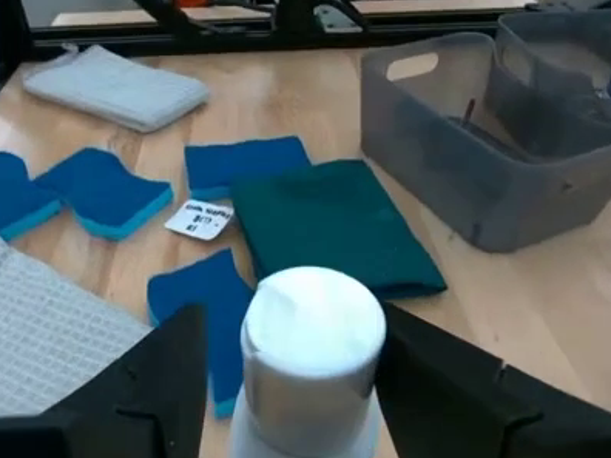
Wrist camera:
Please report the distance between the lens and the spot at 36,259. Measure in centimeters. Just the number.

31.4

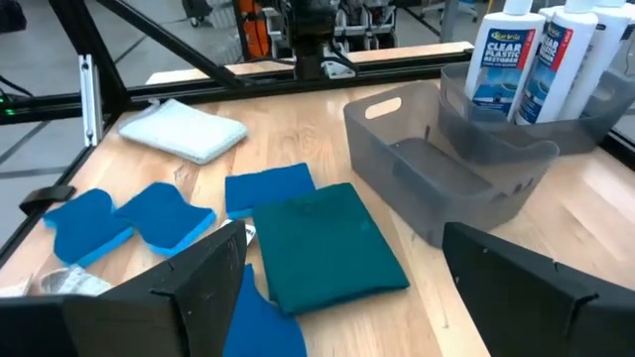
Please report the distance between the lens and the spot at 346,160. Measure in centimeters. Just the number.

43.3

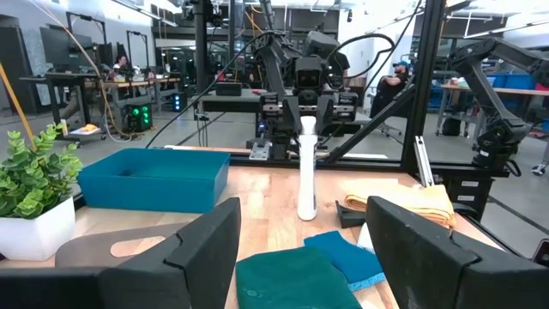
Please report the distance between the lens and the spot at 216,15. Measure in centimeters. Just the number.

123.1

